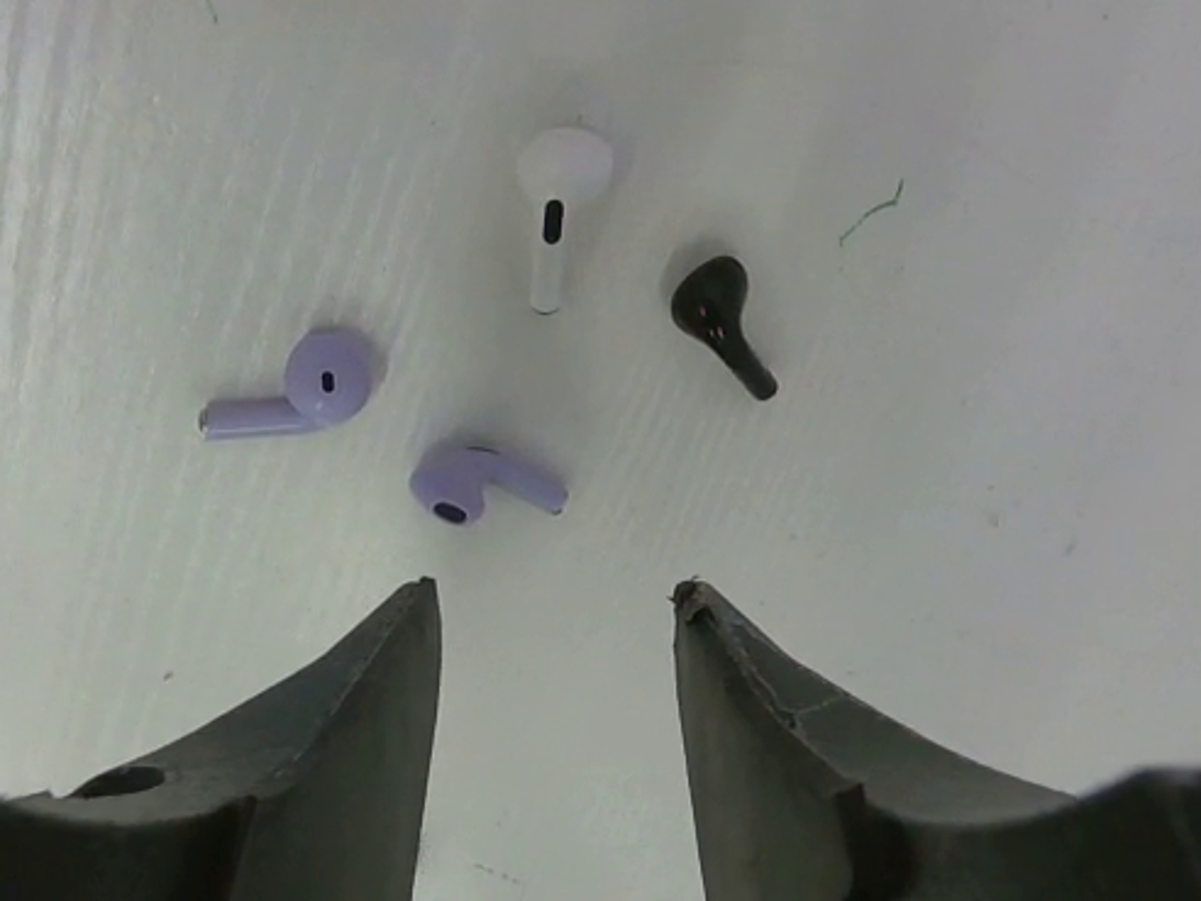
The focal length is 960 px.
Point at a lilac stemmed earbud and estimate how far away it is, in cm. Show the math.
Pixel: (328, 387)
Edge pixels: (241, 438), (369, 348)
Apparent size = sqrt((369 - 241)^2 + (438 - 348)^2) = 156 px
Actual size ≈ 2.9 cm
Distance from the camera = focal length * actual size / apparent size = 960 * 2.9 / 156 = 17.8 cm
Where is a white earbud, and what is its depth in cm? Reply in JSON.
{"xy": [565, 167], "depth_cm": 16.7}
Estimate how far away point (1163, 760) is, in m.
0.280
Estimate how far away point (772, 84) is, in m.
0.175
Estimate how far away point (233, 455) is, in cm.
18.1
